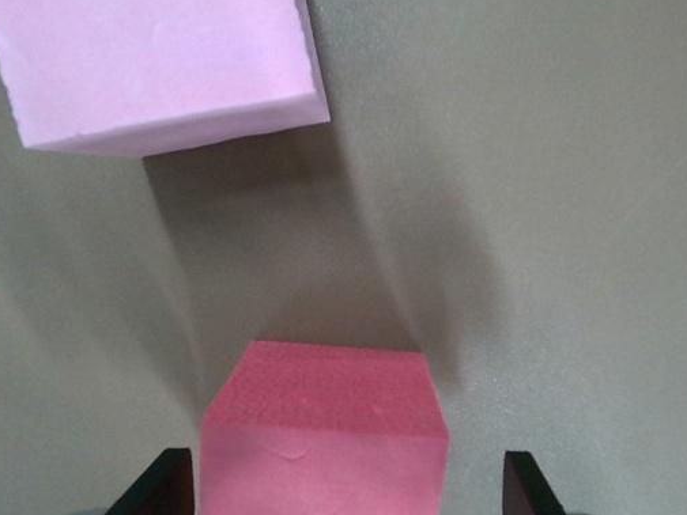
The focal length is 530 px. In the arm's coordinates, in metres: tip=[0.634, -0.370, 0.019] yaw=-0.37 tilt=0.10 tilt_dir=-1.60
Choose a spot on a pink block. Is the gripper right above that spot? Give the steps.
Pink block: pixel (146, 37)
Where the gripper would land: (347, 480)
Error right in the picture ≈ -0.036 m
Error up in the picture ≈ 0.121 m
Picture right, in the arm's axes = (cos(yaw), sin(yaw)) = (cos(-0.37), sin(-0.37)) = (0.932, -0.362)
Picture up, in the arm's axes = (-sin(yaw), cos(yaw)) = (0.362, 0.932)
Move = error right × picture right + error up × picture up = -0.036 × (0.932, -0.362) + 0.121 × (0.362, 0.932) = (0.010, 0.126) m
New position = tip + move = (0.634, -0.370) + (0.010, 0.126) = (0.644, -0.244) m
Length of the move = √(0.010² + 0.126²) = 0.126 m
Lined up (within 0.02 m)? 0.126 ≥ 0.02, so no
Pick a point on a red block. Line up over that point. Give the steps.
Red block: pixel (324, 480)
Where the gripper would land: (347, 480)
Error right in the picture ≈ -0.004 m
Error up in the picture ≈ 0.020 m
Picture right, in the arm's axes = (cos(yaw), sin(yaw)) = (cos(-0.37), sin(-0.37)) = (0.932, -0.362)
Picture up, in the arm's axes = (-sin(yaw), cos(yaw)) = (0.362, 0.932)
Move = error right × picture right + error up × picture up = -0.004 × (0.932, -0.362) + 0.020 × (0.362, 0.932) = (0.004, 0.020) m
New position = tip + move = (0.634, -0.370) + (0.004, 0.020) = (0.638, -0.350) m
Length of the move = √(0.004² + 0.020²) = 0.02040 m
Lined up already (within 0.02 m)? 0.02040 ≥ 0.02, so no
